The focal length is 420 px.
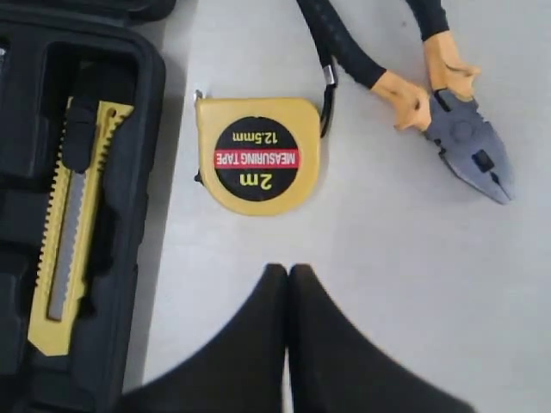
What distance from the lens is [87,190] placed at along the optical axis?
205mm

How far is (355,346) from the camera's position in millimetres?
76

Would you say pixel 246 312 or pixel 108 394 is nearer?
pixel 246 312

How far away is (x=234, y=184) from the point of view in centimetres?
20.1

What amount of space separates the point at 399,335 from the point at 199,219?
121mm

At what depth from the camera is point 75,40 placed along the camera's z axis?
0.195 meters

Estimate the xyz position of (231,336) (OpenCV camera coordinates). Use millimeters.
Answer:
(-8, 27, 78)

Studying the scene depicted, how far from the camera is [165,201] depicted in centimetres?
22.5

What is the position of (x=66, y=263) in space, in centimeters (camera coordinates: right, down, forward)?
(-10.2, 3.6, 20.9)

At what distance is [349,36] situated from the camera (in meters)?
0.198

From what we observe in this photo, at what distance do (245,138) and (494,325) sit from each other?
15.8 cm

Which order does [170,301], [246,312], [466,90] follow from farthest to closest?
[170,301]
[466,90]
[246,312]

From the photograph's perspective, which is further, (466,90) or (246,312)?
(466,90)

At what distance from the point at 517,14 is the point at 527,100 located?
4.2 cm

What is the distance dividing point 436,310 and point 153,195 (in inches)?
6.25

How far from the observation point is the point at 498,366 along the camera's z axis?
0.221 meters

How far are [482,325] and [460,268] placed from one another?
32mm

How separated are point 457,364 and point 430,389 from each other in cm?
18.7

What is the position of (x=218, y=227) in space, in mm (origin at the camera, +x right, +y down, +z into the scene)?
(-30, 20, 224)

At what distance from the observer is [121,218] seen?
7.93 inches

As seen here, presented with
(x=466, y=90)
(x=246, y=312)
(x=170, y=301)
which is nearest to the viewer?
(x=246, y=312)

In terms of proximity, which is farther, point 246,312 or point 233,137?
point 233,137

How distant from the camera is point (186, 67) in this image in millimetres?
219
